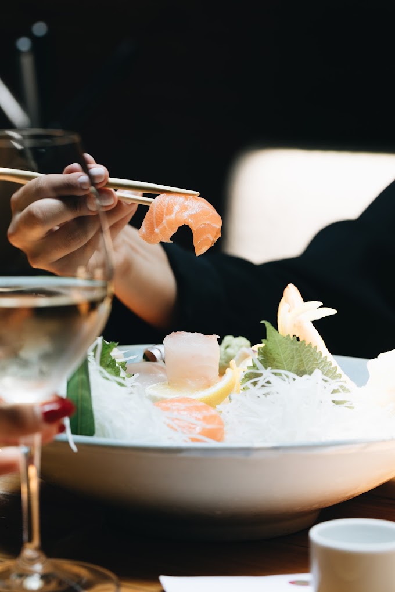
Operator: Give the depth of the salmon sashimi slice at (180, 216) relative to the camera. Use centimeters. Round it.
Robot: 90 cm
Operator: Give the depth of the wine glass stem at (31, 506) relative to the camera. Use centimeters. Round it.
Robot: 57 cm
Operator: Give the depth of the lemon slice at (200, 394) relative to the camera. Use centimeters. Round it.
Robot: 81 cm
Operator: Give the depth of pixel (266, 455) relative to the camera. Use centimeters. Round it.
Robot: 63 cm
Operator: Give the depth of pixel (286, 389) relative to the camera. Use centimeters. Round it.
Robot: 74 cm
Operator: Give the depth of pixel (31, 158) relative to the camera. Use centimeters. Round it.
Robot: 58 cm
